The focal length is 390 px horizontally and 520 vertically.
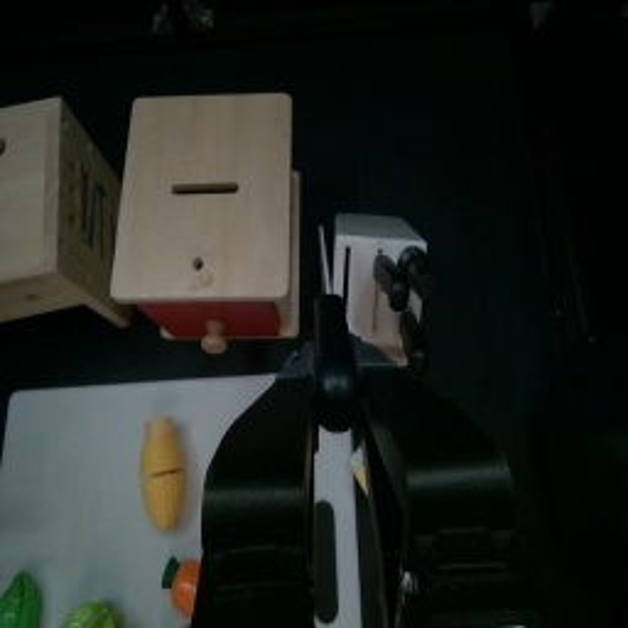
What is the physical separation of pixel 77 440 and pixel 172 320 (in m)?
0.15

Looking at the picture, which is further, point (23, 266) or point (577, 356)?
point (577, 356)

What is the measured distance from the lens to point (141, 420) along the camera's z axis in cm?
40.7

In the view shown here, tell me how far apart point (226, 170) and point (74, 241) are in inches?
5.63

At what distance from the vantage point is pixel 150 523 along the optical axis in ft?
1.25

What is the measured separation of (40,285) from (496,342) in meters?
0.44

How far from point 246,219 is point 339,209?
154 mm

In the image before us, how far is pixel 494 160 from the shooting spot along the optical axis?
0.46 m

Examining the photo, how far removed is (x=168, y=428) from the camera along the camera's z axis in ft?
1.22

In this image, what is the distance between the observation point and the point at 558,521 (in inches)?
14.45

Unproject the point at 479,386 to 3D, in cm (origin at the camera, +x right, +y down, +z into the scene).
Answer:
(17.1, 5.8, 40.2)

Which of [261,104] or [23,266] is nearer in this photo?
[23,266]

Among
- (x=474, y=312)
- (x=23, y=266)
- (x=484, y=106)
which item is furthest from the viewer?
(x=484, y=106)

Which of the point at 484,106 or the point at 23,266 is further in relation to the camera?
the point at 484,106

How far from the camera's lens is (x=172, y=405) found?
410mm

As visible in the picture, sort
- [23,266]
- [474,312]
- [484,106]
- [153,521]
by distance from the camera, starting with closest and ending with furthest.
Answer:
1. [23,266]
2. [153,521]
3. [474,312]
4. [484,106]

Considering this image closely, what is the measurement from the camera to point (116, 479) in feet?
1.29

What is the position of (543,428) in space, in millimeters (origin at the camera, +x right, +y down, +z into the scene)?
(230, 88, 387)

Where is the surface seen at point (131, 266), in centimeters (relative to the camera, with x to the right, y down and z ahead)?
(-15.7, -3.0, 32.6)

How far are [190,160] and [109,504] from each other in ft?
0.89

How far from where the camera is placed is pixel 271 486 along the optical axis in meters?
0.07

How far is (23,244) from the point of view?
31.2 cm

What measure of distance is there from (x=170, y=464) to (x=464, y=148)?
16.67 inches
